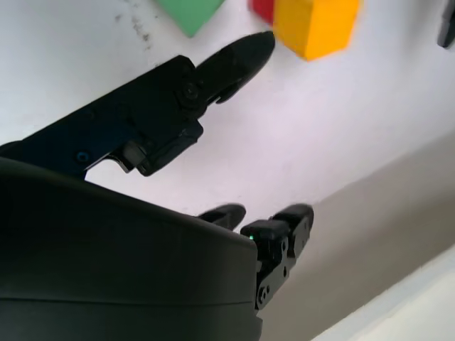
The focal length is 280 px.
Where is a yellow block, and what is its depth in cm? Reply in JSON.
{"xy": [315, 28], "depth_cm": 20.8}
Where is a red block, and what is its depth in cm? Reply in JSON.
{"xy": [264, 11], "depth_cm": 25.8}
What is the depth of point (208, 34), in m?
0.281
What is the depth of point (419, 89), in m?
0.555
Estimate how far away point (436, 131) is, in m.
0.763
